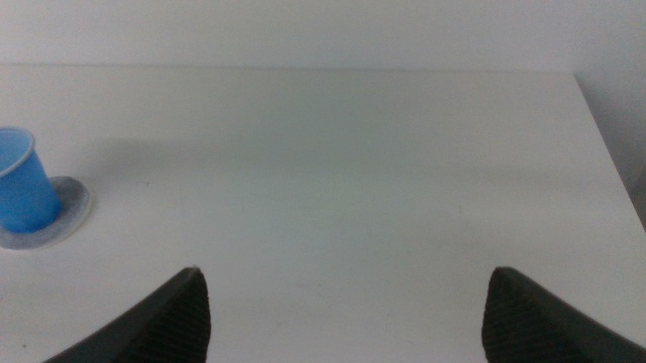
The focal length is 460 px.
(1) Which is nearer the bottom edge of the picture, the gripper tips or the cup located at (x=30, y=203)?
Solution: the gripper tips
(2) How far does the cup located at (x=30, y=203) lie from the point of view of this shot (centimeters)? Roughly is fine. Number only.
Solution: 39
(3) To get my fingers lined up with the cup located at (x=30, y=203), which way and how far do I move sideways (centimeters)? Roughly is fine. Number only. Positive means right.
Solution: -26
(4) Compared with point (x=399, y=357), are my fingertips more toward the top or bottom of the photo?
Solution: top
